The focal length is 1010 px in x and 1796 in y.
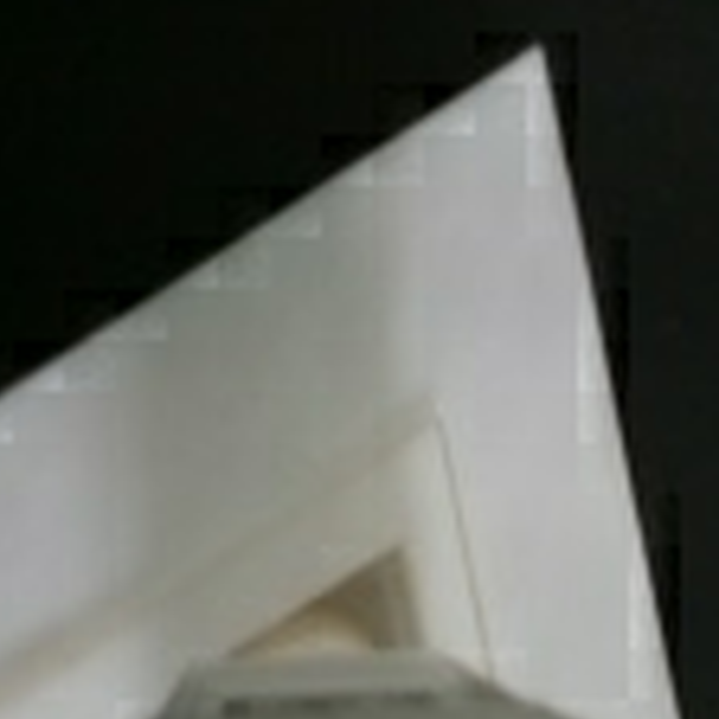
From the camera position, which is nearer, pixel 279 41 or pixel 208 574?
pixel 208 574

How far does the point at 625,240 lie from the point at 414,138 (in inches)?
1.71

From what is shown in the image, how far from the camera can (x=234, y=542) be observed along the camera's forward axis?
0.126 meters

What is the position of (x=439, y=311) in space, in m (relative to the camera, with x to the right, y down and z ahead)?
(0.010, -0.003, 0.127)

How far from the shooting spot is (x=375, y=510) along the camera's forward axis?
0.415 feet

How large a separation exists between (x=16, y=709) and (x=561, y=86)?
93 millimetres

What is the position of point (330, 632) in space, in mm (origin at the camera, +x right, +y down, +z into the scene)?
(-4, 21, 137)

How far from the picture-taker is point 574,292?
0.128 metres

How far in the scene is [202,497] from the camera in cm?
12.5

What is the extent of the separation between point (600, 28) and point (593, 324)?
0.122ft

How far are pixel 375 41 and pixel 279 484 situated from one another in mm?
46

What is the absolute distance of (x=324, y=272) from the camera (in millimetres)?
127

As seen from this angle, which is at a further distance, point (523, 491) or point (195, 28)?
point (195, 28)

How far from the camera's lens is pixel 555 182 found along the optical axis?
129 millimetres

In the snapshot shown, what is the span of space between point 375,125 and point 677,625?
62mm

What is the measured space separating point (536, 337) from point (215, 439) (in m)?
0.041

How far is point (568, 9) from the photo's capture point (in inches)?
6.11

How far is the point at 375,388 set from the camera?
0.127m

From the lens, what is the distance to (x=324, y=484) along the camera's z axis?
126 millimetres

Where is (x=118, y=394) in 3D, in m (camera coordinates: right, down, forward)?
(-0.030, 0.002, 0.125)

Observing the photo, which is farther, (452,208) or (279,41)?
(279,41)
